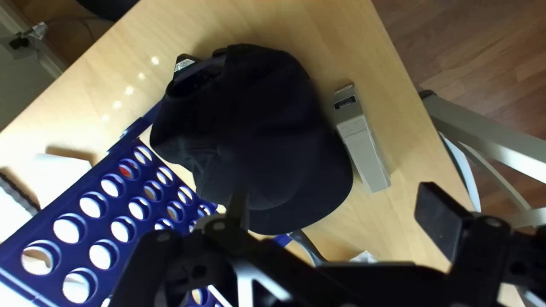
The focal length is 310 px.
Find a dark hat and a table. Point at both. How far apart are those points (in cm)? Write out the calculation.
Dark hat: pixel (256, 132), depth ≈ 28.5 cm
Table: pixel (307, 26), depth ≈ 34.5 cm
Offset in the image plane ≈ 13.2 cm
Depth offset = 34.5 - 28.5 = 6.0 cm
Total distance = √(offset in the image plane² + depth offset²) = √(13.2² + 6.0²) = 14.5 cm
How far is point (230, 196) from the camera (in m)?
0.319
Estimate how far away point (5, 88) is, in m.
0.939
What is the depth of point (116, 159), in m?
0.332
